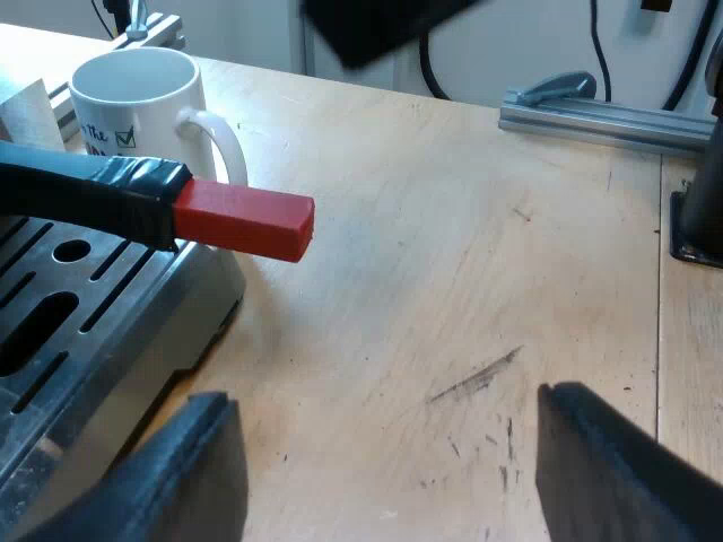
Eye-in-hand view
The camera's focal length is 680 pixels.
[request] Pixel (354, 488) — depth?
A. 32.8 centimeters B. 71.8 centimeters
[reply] A.
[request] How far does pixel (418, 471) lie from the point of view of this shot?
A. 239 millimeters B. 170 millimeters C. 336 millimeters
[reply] C.
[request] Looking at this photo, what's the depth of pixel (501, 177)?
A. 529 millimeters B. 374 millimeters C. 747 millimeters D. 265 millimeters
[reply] A.
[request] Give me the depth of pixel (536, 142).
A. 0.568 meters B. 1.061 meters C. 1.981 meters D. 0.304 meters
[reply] A.
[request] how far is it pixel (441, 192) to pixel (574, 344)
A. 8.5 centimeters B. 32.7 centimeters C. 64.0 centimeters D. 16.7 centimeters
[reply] D.
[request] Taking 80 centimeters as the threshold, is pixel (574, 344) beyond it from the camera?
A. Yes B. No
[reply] B.
